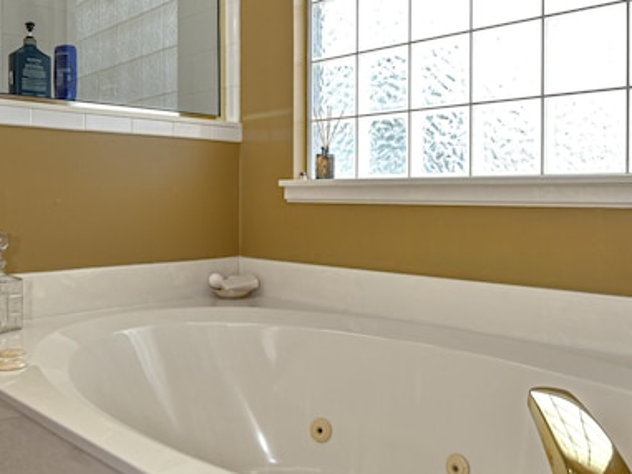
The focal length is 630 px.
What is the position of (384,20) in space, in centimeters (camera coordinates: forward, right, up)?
(202, 22, 71)

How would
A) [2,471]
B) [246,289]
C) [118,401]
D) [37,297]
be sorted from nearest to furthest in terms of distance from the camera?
[2,471]
[118,401]
[37,297]
[246,289]

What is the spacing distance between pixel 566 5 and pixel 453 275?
77cm

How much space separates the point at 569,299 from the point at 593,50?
63cm

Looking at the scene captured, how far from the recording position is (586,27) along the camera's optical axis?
1.57 m

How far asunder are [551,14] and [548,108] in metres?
0.25

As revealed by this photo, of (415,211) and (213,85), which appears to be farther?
(213,85)

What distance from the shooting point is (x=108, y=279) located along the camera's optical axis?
2.06 metres

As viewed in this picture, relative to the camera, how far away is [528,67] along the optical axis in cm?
168

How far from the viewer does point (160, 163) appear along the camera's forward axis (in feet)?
7.18

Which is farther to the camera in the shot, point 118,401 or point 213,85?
point 213,85

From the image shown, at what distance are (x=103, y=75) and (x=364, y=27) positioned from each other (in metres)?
0.92

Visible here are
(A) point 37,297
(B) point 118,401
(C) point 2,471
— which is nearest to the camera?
(C) point 2,471

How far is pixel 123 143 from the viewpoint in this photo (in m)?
2.08

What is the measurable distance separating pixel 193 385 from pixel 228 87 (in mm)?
1201

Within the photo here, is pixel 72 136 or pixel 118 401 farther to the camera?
pixel 72 136

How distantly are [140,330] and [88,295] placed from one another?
13.9 inches

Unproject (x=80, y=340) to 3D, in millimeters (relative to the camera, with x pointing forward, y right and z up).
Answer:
(1629, -609, -266)

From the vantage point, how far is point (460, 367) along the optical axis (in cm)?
147

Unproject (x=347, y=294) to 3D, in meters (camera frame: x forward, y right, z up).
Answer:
(2.03, 0.10, -0.18)

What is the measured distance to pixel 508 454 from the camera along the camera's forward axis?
1368mm

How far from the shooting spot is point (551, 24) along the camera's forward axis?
64.1 inches

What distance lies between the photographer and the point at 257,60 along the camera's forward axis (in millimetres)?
2312
